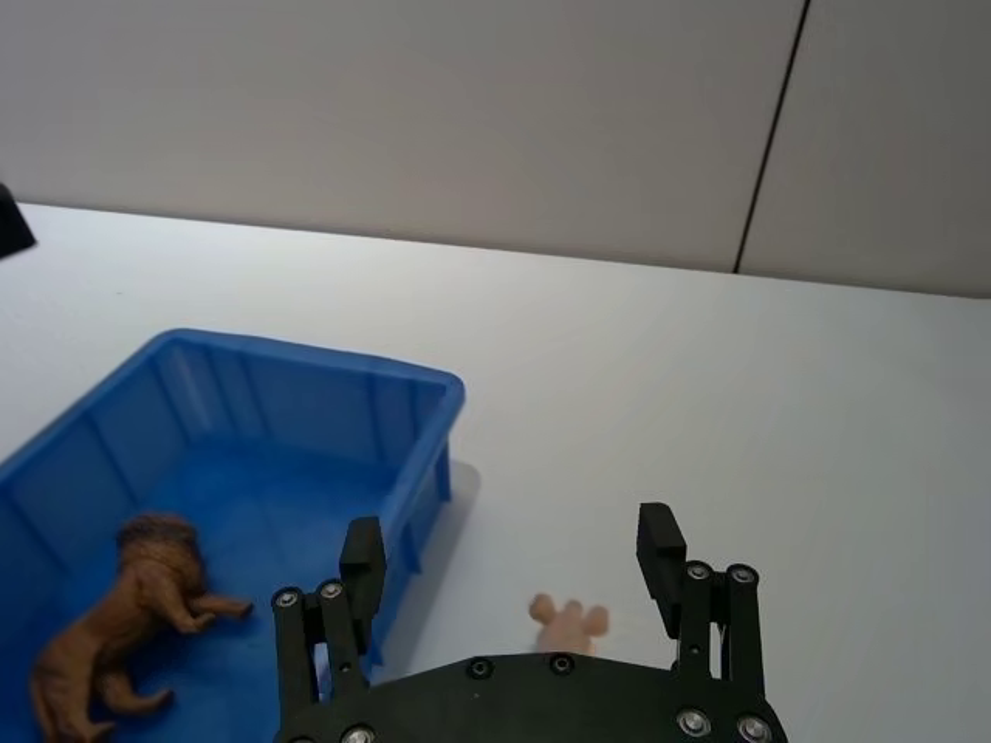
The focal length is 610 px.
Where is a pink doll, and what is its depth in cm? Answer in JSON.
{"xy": [569, 618], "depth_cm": 29.2}
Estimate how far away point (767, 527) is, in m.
0.333
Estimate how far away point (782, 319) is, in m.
0.481
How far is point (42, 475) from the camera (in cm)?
27.5
